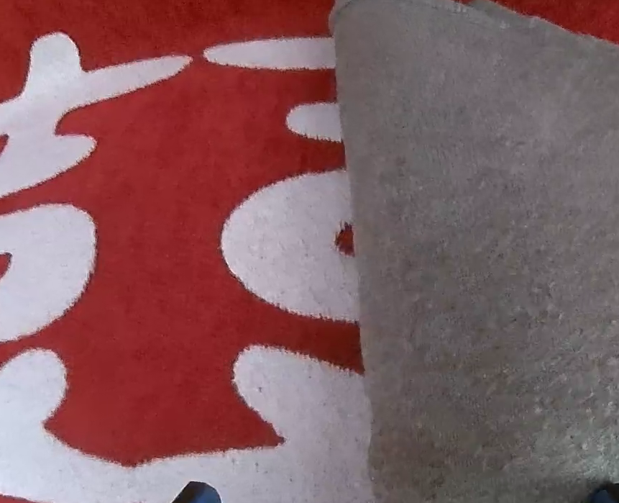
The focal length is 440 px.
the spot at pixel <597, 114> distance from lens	0.145 meters.
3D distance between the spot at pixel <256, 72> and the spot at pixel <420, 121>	0.115 meters.
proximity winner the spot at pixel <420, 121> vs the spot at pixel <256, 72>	The spot at pixel <420, 121>.
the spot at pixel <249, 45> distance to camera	0.230 meters.
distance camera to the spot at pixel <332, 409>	0.153 meters.
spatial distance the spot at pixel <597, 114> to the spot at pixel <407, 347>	0.125 meters.
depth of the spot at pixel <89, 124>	0.224 meters.
